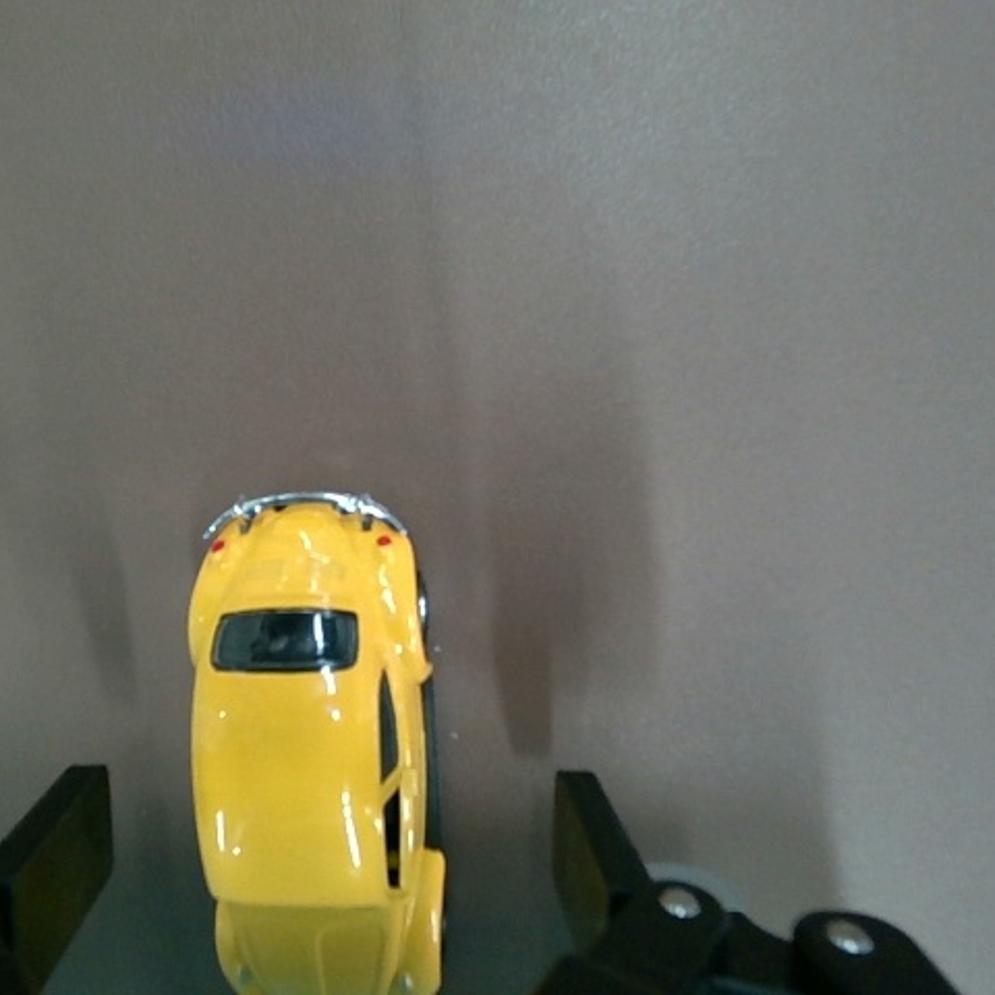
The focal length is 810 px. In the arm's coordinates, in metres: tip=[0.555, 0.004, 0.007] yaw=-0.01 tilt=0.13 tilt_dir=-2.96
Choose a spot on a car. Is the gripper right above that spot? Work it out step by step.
Car: at (316, 749)
Where the gripper would land: (339, 792)
Gap right in the picture ≈ 0.002 m
Gap up in the picture ≈ 0.023 m
Picture right, in the arm's axes = (cos(yaw), sin(yaw)) = (cos(-0.01), sin(-0.01)) = (1.000, -0.010)
Picture up, in the arm's axes = (-sin(yaw), cos(yaw)) = (0.010, 1.000)
Move = gap right × picture right + gap up × picture up = 0.002 × (1.000, -0.010) + 0.023 × (0.010, 1.000) = (0.002, 0.023) m
Goal = tip + move = (0.555, 0.004) + (0.002, 0.023) = (0.557, 0.027) m
Distance to move = √(0.002² + 0.023²) = 0.023 m
Lined up (within 0.02 m)? 0.023 ≥ 0.02, so no
